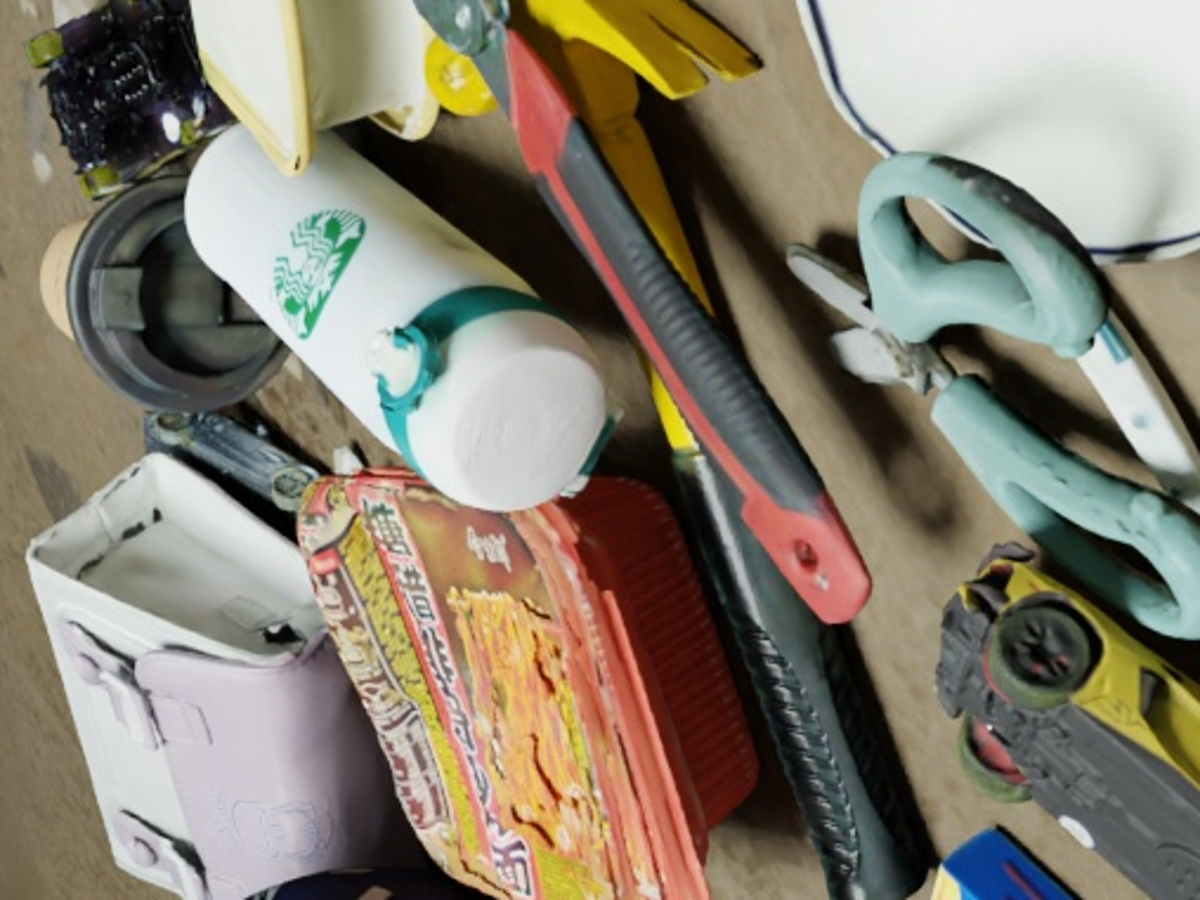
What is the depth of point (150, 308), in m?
0.832
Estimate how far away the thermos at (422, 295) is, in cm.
69.0
